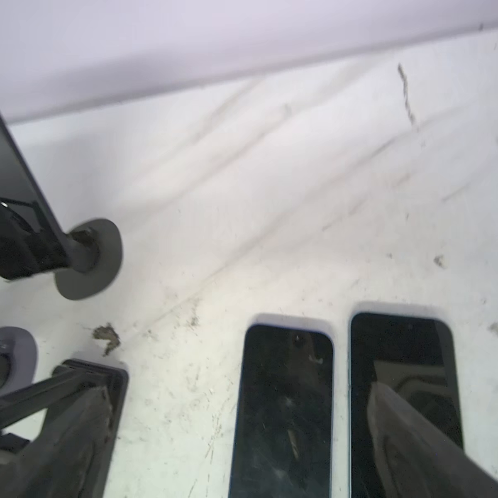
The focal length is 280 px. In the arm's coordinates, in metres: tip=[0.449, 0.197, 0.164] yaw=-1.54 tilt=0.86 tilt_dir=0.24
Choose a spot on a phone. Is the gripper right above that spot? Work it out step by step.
Phone: at (284, 413)
Where the gripper would land: (272, 374)
Error right in the picture ≈ 0.007 m
Error up in the picture ≈ -0.025 m
Picture right, in the arm's axes = (cos(yaw), sin(yaw)) = (cos(-1.54), sin(-1.54)) = (0.031, -1.000)
Picture up, in the arm's axes = (-sin(yaw), cos(yaw)) = (1.000, 0.031)
Move = error right × picture right + error up × picture up = 0.007 × (0.031, -1.000) + (-0.025) × (1.000, 0.031) = (-0.025, -0.008) m
Target = tip + move = (0.449, 0.197) + (-0.025, -0.008) = (0.424, 0.189) m
Length of the move = √((-0.025)² + (-0.008)²) = 0.026 m
Lined up (within 0.02 m)? 0.026 ≥ 0.02, so no
